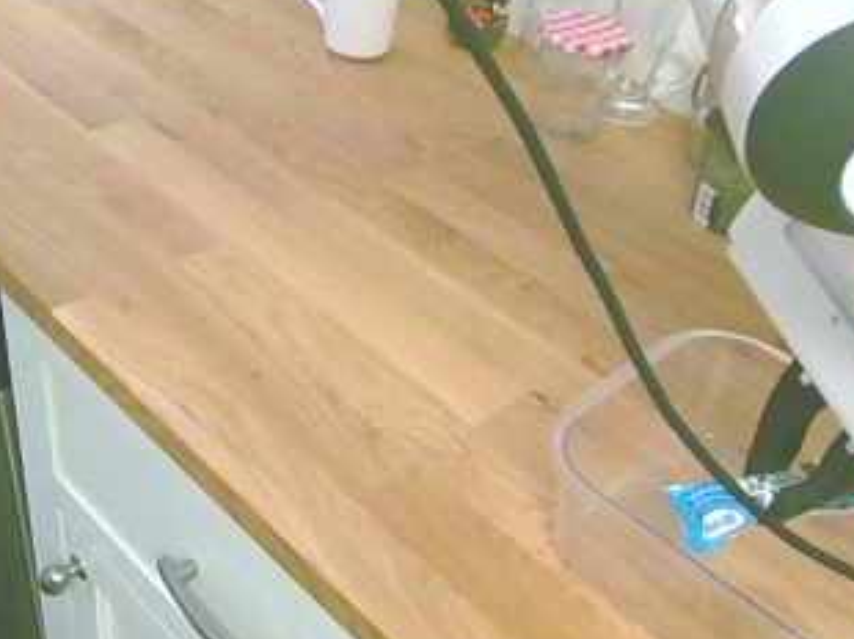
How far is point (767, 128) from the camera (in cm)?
31.6
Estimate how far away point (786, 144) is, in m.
0.314
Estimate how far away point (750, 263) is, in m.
0.512
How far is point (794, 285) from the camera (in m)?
0.486
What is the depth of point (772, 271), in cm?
49.8
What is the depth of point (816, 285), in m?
0.473
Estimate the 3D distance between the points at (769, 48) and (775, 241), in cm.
19.9
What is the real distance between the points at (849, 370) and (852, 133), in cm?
19.1
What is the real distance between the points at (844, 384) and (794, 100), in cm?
20.2
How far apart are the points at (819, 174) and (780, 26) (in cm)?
4.4
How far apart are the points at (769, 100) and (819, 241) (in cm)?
18.2
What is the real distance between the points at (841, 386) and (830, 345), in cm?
1.8
